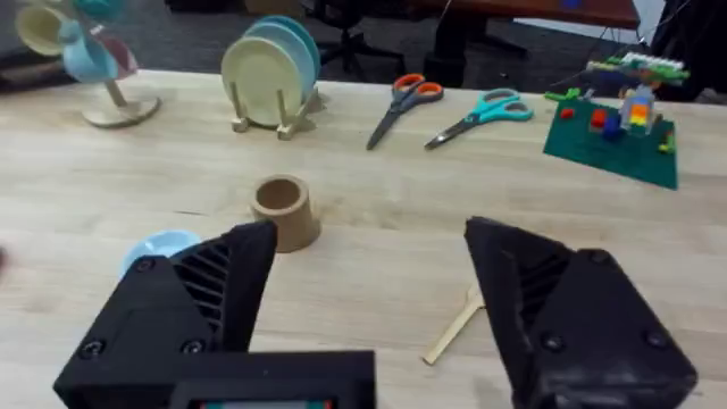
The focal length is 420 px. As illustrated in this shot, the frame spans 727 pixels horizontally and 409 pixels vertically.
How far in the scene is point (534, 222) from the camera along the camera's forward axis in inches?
18.41

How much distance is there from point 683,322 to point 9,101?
0.900m

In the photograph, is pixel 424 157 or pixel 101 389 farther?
pixel 424 157

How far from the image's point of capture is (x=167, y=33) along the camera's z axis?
2721 millimetres

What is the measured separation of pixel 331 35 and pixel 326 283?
2.668 metres

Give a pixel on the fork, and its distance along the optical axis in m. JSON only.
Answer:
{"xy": [454, 325], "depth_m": 0.372}

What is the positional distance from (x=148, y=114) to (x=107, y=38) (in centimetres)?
11.0

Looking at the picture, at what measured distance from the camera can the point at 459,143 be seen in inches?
22.33

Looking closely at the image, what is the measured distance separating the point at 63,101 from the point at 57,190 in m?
0.212

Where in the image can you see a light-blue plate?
(160,249)

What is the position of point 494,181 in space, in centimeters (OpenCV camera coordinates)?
(15.6, -2.2, 51.5)

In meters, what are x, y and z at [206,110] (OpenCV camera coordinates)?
(-0.240, -0.130, 0.615)

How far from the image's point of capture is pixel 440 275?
415 millimetres

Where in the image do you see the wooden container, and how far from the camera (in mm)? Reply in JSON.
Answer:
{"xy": [282, 210], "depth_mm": 394}

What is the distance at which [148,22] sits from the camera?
112.05 inches

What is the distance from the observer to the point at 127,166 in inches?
20.61

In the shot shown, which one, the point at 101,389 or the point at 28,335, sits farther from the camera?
the point at 28,335

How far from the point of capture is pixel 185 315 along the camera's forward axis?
12.0 cm

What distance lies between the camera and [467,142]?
57.0 centimetres
